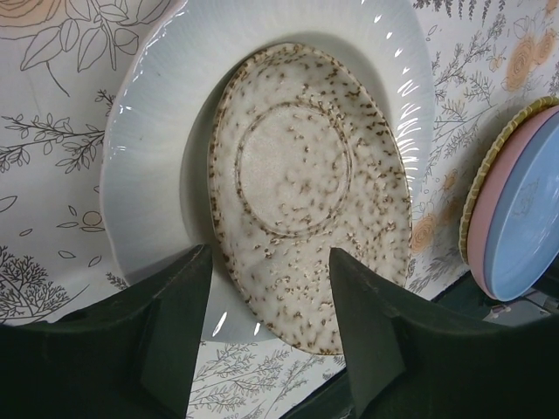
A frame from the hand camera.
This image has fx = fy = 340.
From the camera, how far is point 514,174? 26.8 cm
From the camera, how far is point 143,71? 10.5 cm
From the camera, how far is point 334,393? 34.0 cm
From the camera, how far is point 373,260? 20.5 cm
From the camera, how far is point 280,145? 16.5 cm
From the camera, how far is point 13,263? 13.8 cm
